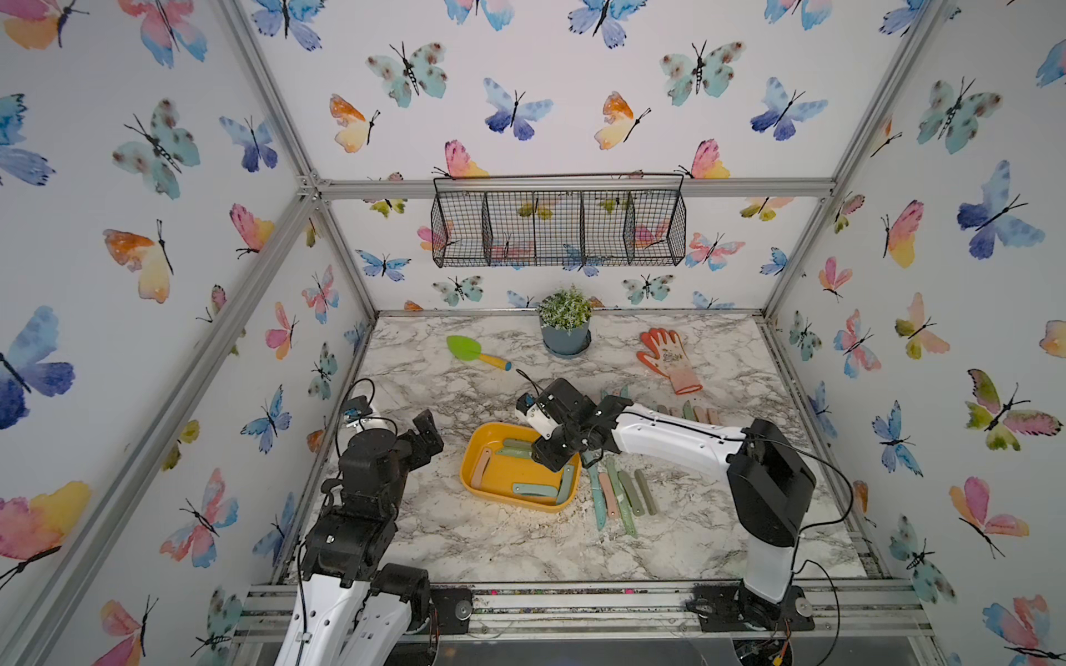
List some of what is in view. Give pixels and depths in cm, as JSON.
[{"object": "green yellow toy trowel", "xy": [466, 348], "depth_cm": 115.9}, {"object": "potted green plant", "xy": [565, 315], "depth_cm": 101.0}, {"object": "aluminium front rail", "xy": [501, 612], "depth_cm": 76.5}, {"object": "red white garden glove", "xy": [667, 353], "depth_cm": 111.3}]
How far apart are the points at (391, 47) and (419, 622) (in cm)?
100.2
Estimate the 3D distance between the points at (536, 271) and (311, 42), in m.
0.668
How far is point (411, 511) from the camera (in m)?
0.871
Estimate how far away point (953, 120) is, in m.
0.695
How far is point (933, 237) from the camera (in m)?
0.771
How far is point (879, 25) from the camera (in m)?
0.746
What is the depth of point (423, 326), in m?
1.209
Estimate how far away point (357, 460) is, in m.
0.497
